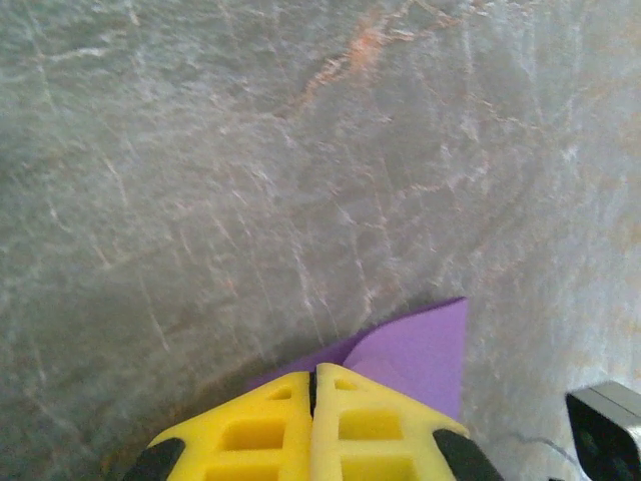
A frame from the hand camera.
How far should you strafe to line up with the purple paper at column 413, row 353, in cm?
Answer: right 3.2 cm
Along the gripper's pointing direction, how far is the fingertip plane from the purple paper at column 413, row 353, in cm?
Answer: 3.7 cm
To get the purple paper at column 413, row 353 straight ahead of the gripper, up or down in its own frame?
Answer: down
